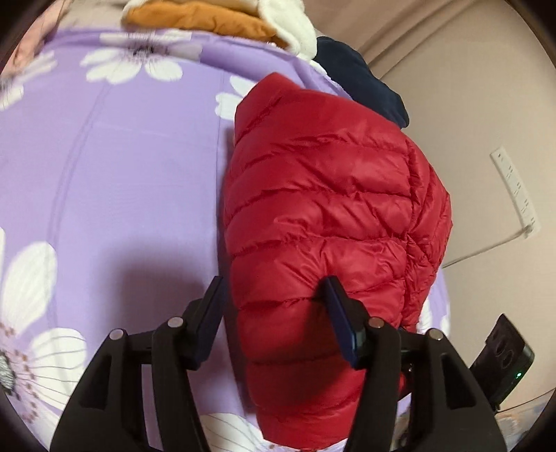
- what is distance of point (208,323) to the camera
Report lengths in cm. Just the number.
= 8.0
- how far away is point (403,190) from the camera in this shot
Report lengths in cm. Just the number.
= 13.1
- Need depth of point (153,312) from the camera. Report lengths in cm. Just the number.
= 13.3
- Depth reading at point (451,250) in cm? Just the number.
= 74.4
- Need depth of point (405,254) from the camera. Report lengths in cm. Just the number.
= 13.5
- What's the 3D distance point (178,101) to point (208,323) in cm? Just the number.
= 28.9
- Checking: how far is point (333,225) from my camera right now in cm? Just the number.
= 12.7
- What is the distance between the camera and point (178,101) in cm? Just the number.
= 23.5
